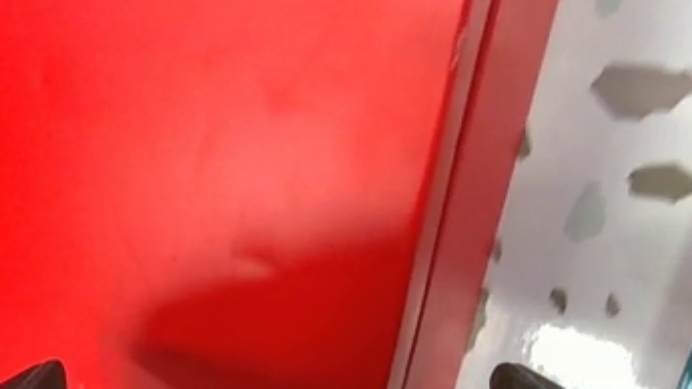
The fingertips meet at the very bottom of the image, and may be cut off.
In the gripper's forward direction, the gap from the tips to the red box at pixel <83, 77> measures 0.043m.
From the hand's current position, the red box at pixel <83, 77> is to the left.
